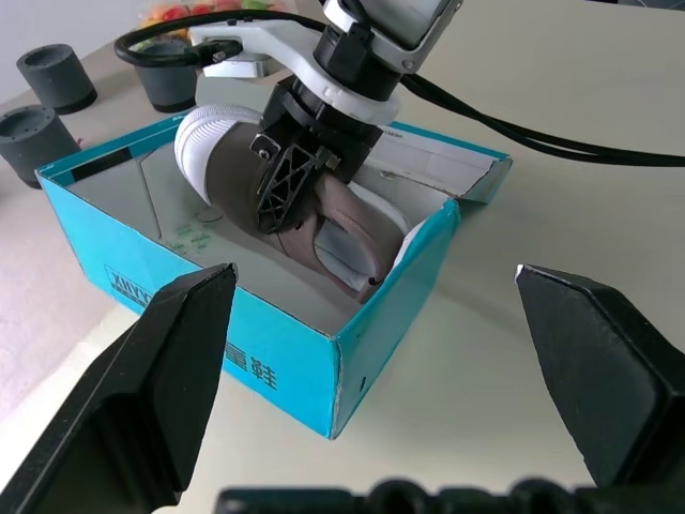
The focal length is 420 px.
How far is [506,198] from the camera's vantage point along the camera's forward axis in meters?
0.32

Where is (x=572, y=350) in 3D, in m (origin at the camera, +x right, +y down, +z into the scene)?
(0.044, 0.017, 0.080)

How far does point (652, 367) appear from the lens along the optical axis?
0.06 metres

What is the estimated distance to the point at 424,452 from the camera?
209mm

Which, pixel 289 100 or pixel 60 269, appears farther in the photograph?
pixel 60 269

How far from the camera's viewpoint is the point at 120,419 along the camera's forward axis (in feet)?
0.20

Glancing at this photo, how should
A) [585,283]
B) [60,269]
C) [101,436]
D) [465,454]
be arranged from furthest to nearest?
[60,269]
[465,454]
[585,283]
[101,436]

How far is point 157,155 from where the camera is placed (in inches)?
10.86

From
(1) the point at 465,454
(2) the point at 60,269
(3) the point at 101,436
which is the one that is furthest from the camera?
(2) the point at 60,269

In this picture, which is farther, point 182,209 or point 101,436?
point 182,209

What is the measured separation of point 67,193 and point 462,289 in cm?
22.9

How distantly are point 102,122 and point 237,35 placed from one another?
0.993 ft

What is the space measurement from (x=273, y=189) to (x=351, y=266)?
0.06m

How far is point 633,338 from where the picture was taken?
2.61 inches

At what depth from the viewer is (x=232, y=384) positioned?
0.777 feet

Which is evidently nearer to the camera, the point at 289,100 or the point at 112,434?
the point at 112,434

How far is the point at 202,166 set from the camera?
0.781ft

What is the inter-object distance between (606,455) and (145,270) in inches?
7.95

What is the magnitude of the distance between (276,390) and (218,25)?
179 mm

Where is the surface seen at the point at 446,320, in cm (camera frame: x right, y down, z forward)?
(6.4, 3.7, 25.4)

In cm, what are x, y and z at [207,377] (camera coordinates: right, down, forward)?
(-2.6, 2.3, 8.1)

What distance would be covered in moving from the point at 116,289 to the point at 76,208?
5.5cm

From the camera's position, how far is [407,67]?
19.4 centimetres
